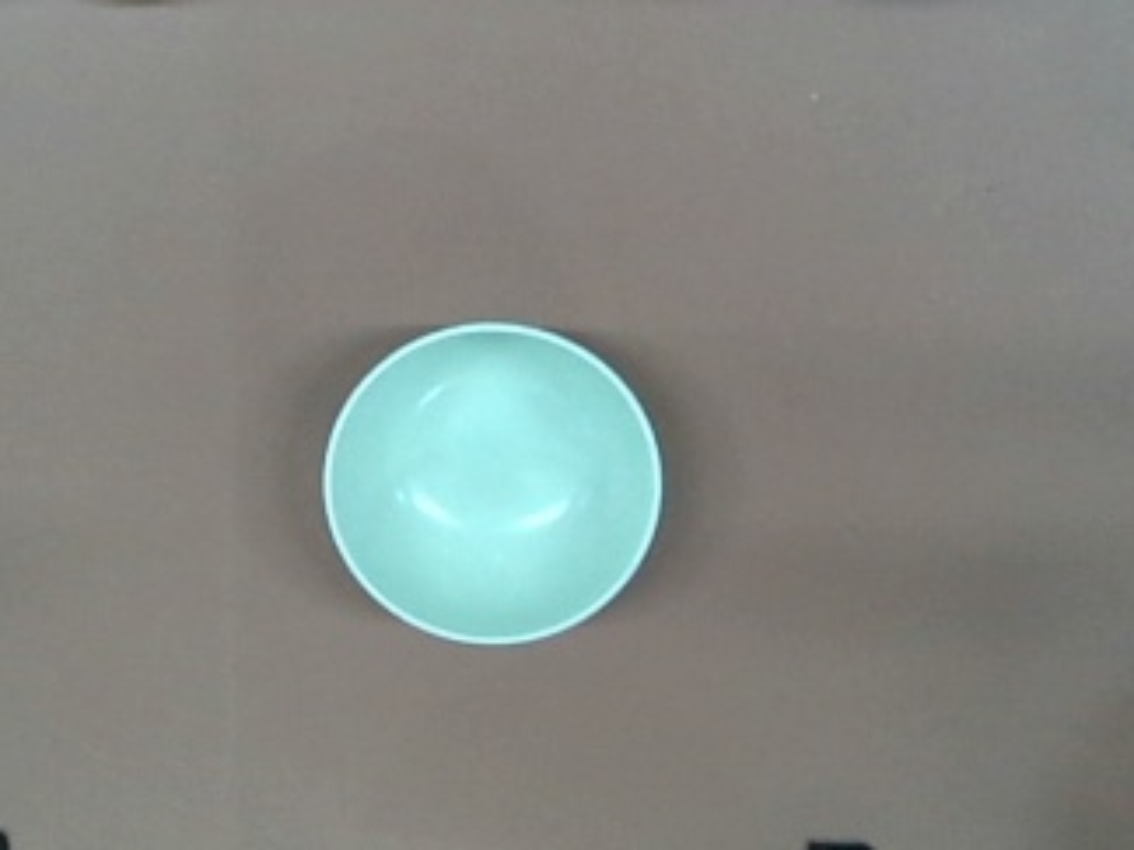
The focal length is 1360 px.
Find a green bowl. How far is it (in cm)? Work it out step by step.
Location: (495, 470)
Edge pixels: (327, 482), (659, 482)
Span in pixels = 659 − 327 = 332 px
Real span ≈ 13.8 cm
Distance from the camera = focal length × real span ÷ span in pixels = 1360 × 13.8 ÷ 332 = 56.5 cm
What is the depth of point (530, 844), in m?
0.639
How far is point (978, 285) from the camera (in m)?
0.574
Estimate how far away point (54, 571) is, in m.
0.609
